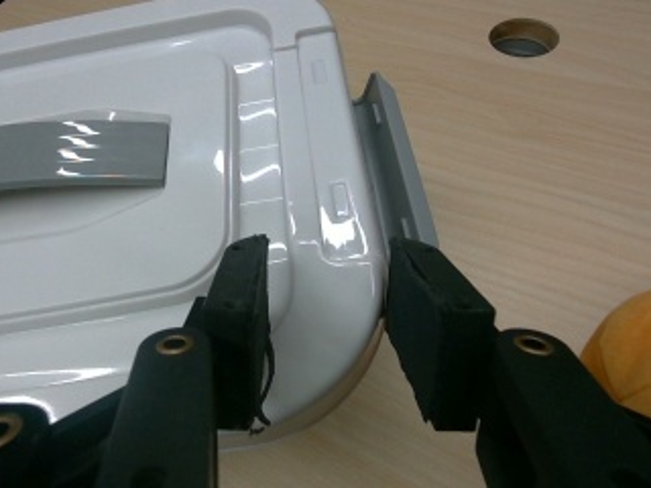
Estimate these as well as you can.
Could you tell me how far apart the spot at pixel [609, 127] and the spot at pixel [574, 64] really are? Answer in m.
~0.063 meters
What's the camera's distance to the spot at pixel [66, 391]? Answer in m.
~0.090 meters
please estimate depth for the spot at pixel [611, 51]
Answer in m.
~0.333 meters
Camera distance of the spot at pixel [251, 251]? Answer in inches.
~3.5 inches
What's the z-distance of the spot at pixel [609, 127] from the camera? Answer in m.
~0.297 meters
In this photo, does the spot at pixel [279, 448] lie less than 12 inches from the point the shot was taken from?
yes
